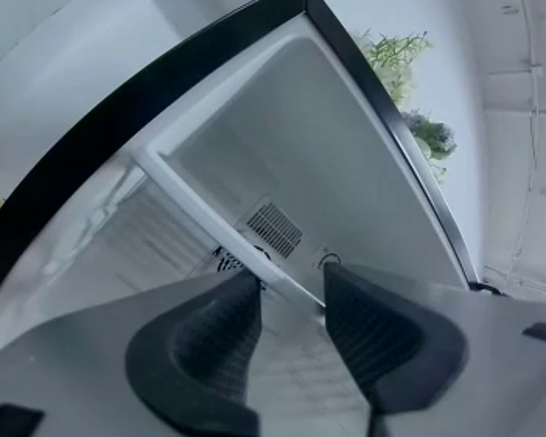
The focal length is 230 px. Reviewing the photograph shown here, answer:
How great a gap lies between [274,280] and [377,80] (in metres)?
0.132

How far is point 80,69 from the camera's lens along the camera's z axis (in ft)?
1.182

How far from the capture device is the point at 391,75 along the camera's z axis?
0.512ft

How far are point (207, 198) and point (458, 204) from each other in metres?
1.795

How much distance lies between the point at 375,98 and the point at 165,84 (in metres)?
0.120

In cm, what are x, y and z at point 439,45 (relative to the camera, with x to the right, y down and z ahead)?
(87.0, -84.0, 81.3)

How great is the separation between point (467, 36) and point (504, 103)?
0.649 meters

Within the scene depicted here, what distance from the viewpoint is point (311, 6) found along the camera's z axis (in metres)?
0.096

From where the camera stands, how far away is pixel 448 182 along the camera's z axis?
48.10 inches

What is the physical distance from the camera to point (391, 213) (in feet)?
0.640

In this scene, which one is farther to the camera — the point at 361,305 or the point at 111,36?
the point at 111,36

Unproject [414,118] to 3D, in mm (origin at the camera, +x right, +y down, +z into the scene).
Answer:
(296, -194, 405)

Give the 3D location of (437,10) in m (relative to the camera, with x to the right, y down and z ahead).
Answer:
(0.884, -1.044, 0.737)

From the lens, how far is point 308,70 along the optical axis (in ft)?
0.398

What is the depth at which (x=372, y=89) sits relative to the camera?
0.402 ft

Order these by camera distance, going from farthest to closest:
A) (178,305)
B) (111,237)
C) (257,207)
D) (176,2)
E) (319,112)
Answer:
(176,2)
(257,207)
(111,237)
(319,112)
(178,305)

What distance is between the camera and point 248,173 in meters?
0.310

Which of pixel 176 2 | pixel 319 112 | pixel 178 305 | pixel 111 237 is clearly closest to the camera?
pixel 178 305

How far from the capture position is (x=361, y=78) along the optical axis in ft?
0.388

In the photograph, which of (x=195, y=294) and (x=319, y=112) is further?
(x=319, y=112)

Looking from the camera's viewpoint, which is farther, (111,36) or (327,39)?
(111,36)

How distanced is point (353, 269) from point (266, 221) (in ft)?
0.776

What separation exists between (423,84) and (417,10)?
1.185 feet
